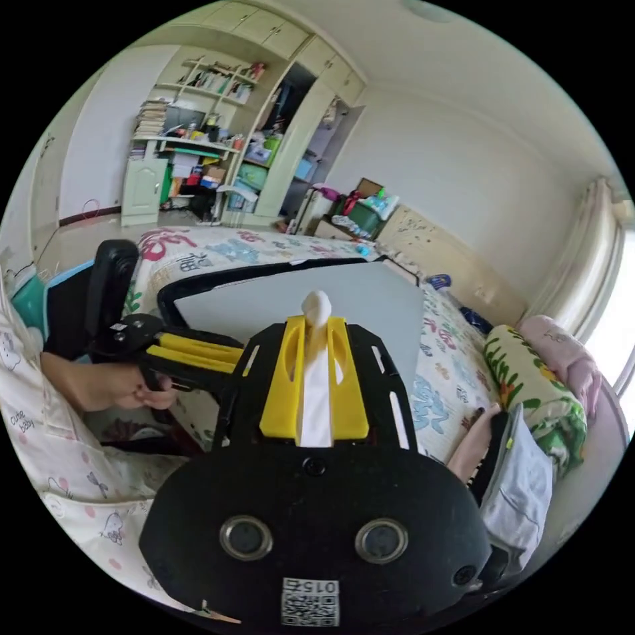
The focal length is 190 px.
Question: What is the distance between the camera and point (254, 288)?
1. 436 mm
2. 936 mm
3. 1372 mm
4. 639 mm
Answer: 1. 436 mm

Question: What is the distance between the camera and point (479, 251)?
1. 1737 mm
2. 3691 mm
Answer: 1. 1737 mm

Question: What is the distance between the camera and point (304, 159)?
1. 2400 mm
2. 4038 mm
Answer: 1. 2400 mm

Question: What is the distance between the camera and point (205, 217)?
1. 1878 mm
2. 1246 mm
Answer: 1. 1878 mm

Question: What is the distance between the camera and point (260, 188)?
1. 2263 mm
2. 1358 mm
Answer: 1. 2263 mm

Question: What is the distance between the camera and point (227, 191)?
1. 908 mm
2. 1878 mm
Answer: 2. 1878 mm

